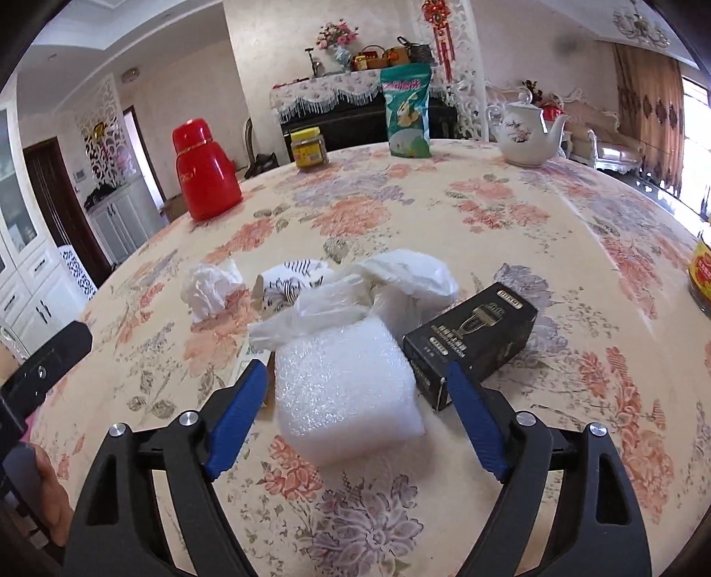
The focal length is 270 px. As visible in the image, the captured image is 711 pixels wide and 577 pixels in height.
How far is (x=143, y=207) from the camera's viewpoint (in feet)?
7.503

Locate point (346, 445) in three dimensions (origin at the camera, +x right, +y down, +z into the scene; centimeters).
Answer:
(-0.5, 7.4, 11.8)

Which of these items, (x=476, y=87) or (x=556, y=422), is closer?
(x=556, y=422)

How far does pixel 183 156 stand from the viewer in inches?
18.19

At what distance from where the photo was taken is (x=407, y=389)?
0.118 m

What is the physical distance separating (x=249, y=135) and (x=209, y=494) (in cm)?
285.5

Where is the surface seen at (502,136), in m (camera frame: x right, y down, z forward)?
(0.317, -0.344, 0.466)

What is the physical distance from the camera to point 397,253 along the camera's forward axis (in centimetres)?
18.8

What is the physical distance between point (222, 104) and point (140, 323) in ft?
12.909

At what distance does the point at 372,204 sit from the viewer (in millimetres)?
405

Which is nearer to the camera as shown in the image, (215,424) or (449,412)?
(215,424)

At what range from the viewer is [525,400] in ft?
0.466

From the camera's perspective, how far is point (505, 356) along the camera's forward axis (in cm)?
15.7

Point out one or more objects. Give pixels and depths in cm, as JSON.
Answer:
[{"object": "tissue", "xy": [211, 289], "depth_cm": 25.0}]

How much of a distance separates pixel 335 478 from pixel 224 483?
7.6 cm

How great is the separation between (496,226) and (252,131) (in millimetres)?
2673

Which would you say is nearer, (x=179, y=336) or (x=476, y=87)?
(x=179, y=336)

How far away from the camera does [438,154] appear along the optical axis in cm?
59.8
